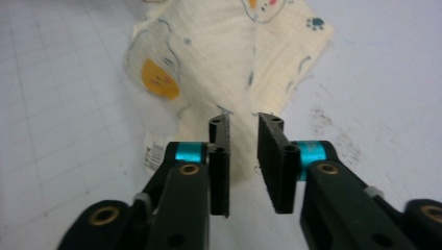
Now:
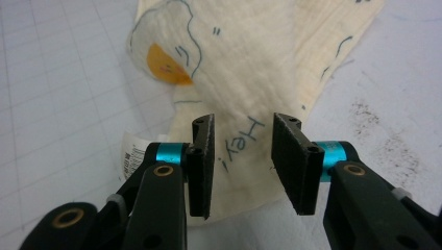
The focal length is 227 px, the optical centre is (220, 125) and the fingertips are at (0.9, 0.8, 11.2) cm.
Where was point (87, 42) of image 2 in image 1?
[91, 61]
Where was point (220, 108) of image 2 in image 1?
[208, 111]
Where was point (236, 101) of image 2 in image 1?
[217, 103]
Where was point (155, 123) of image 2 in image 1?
[154, 128]
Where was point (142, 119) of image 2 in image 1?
[142, 125]
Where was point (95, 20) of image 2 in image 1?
[97, 43]
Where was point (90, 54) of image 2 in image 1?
[94, 72]
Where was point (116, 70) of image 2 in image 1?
[117, 85]
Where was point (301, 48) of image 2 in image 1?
[271, 66]
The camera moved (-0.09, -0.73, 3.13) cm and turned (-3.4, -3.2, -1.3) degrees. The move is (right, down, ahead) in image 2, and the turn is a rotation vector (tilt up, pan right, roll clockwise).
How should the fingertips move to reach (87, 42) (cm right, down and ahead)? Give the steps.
Match in image 1: (91, 61)
Lens distortion: small
Without the rotation = (91, 61) rotated by (3.4, 3.2, 1.3) degrees = (107, 46)
Parallax in x = 107 - 87 = 20 px
Pixels from centre = 107 - 220 = -113 px
Depth = (focal length × move right - pixels from centre × move ahead) / parallax = (227 × (-0.09) - (-113) × 3.13) / 20 = (-20.43 - (-353.69)) / 20 = 333.26 / 20 = 16.7 cm
Right of the camera = (x - centre x) × depth / focal length = (87 - 220) × 16.7 / 227 = -9.8 cm
Down from the camera = (y - centre y) × depth / focal length = (42 - 125) × 16.7 / 227 = -6.1 cm
From the fingertips = (right, down, depth) - fingertips = (-9.8, -6.1, 16.7) - (0.9, 0.8, 11.2) = (-10.7, -6.9, 5.5) cm
Between the fingers? no
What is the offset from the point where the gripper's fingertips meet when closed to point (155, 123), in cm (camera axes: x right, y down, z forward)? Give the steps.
Match in image 1: (154, 128)
Lens distortion: small, but the shift is too small to rely on once the turn is undone
Estimated depth ≈ 13.3 cm
Right of the camera = (x - centre x) × depth / focal length = (155 - 220) × 13.3 / 227 = -3.8 cm
Down from the camera = (y - centre y) × depth / focal length = (123 - 125) × 13.3 / 227 = -0.1 cm
From the fingertips = (right, down, depth) - fingertips = (-3.8, -0.1, 13.3) - (0.9, 0.8, 11.2) = (-4.7, -0.9, 2.1) cm
Between the fingers? no
